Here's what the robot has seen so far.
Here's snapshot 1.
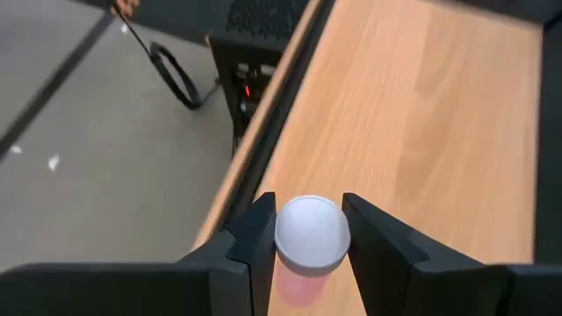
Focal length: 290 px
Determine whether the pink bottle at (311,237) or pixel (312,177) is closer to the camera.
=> the pink bottle at (311,237)
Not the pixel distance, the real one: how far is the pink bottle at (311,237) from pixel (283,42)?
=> 65.6 cm
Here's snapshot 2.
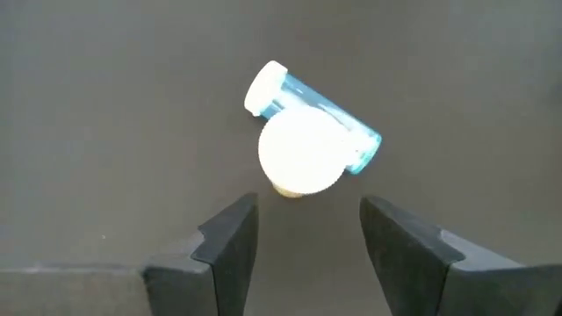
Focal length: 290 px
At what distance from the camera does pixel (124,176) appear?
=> 14.2 cm
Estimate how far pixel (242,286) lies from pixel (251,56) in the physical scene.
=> 12.2 cm
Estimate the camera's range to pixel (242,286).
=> 8.4 cm
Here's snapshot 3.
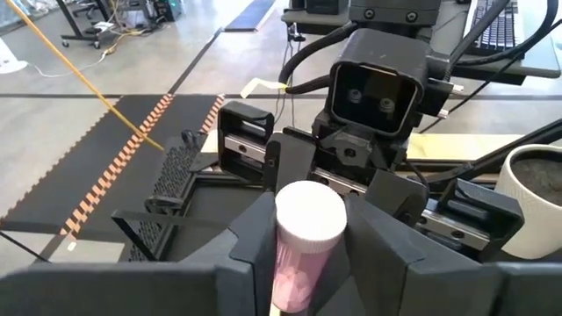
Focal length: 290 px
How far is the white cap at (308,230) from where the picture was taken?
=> 9.3 cm
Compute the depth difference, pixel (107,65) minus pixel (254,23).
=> -67.3 cm
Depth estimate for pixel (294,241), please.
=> 9.3 cm
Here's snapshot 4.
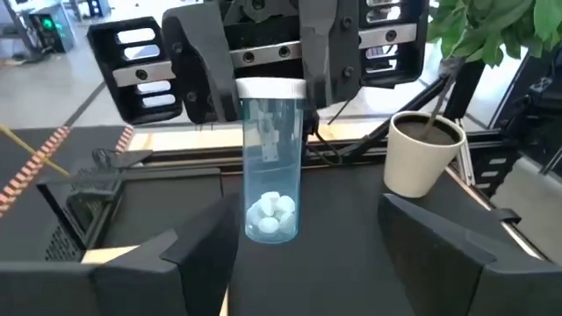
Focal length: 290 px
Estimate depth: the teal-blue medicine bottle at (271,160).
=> 10.6 cm
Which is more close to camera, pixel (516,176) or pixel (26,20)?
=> pixel (516,176)
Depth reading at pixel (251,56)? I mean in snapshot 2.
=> 15.9 cm
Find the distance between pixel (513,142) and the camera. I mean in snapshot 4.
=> 74.2 cm
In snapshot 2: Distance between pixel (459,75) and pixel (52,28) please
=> 23.1 cm
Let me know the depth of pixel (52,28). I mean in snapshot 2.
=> 15.9 cm
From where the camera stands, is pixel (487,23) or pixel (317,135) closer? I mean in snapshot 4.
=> pixel (487,23)
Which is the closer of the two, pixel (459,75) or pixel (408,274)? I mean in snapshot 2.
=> pixel (408,274)
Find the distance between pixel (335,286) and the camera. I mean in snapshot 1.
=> 18.1 cm
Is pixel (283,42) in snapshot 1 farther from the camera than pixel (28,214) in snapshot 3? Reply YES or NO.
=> NO
